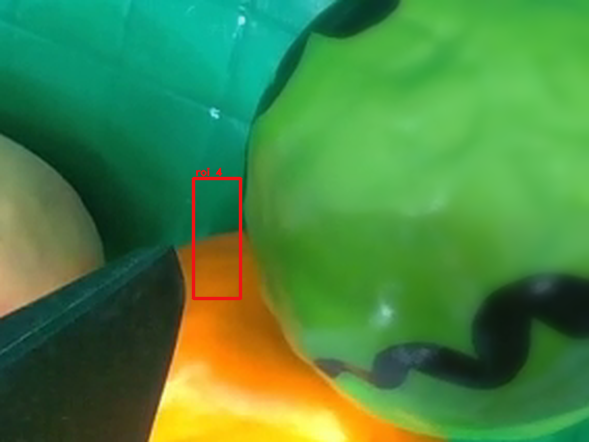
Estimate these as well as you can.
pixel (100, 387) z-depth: 12.7 cm
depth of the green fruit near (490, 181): 11.2 cm
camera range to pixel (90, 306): 12.4 cm
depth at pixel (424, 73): 11.7 cm
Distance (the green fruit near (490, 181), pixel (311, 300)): 3.2 cm
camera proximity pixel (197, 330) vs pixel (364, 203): pixel (364, 203)
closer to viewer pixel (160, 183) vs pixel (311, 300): pixel (311, 300)
